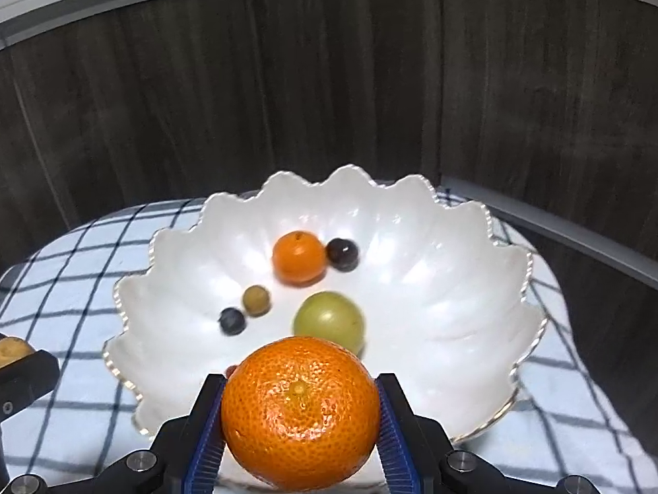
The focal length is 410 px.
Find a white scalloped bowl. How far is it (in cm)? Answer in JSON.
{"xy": [450, 321], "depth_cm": 28.4}
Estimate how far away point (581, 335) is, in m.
0.513
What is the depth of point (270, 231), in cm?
36.3
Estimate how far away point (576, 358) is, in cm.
24.7
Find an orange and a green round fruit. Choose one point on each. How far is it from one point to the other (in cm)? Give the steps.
Orange: pixel (299, 404), depth ~ 9.4 cm
Green round fruit: pixel (325, 315), depth ~ 25.2 cm
Offset across the image ~ 1.7 cm
Depth offset = 25.2 - 9.4 = 15.8 cm
Distance = sqrt(offset across the image**2 + depth offset**2) = sqrt(1.7**2 + 15.8**2) = 15.9 cm
